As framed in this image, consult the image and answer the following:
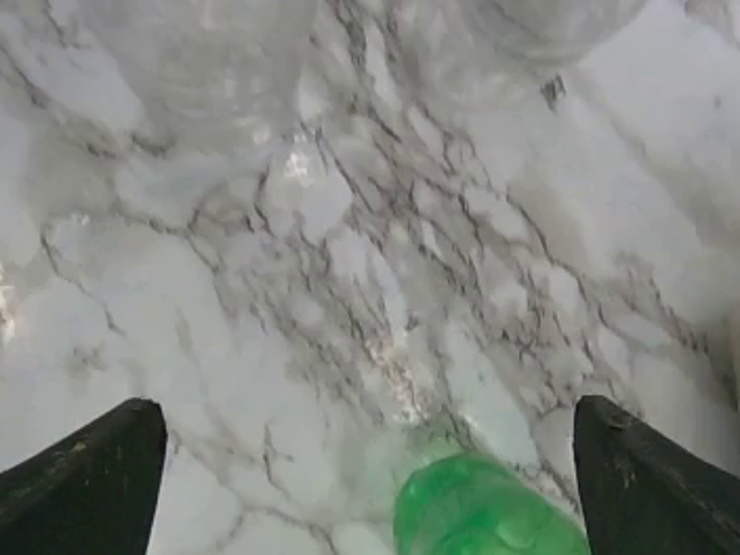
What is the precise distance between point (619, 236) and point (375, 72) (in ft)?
0.443

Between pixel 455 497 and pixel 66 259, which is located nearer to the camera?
pixel 455 497

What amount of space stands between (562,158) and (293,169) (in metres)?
0.123

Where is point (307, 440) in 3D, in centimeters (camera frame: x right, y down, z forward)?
(-2.7, 7.2, 36.5)

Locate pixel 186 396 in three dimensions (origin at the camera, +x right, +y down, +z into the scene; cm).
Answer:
(-7.9, 5.2, 35.9)

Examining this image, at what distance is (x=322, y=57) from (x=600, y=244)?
0.152 m

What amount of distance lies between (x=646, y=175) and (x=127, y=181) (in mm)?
235

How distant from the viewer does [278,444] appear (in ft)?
1.192

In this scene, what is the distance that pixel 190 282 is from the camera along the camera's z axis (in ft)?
1.178

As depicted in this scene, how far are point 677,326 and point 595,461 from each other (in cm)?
28.0

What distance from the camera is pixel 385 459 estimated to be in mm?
369

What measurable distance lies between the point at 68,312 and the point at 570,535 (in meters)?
0.223

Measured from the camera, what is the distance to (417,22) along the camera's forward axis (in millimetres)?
354

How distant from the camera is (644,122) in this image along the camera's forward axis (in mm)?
384

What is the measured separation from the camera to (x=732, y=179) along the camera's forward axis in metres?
0.389

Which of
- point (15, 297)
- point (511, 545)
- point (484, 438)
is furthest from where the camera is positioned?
point (484, 438)

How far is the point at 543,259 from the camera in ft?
1.240

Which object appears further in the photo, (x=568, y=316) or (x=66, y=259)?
(x=568, y=316)

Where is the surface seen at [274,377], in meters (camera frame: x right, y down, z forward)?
(-0.042, 0.044, 0.363)

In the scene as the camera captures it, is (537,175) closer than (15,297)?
No

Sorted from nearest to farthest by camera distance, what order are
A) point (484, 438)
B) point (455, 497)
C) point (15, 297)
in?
point (455, 497) < point (15, 297) < point (484, 438)

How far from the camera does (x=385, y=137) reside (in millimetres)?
370

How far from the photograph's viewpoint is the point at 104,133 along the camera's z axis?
355 millimetres
